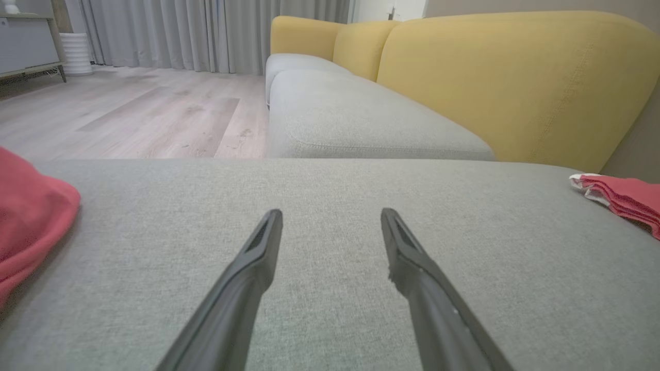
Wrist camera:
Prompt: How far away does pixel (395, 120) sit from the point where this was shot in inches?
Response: Around 25.2 inches

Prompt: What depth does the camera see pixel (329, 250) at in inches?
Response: Around 7.5 inches

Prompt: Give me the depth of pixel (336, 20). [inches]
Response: Around 123.3 inches

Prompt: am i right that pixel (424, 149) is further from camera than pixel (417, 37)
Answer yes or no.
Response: No

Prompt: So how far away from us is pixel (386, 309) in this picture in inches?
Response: Around 6.1 inches

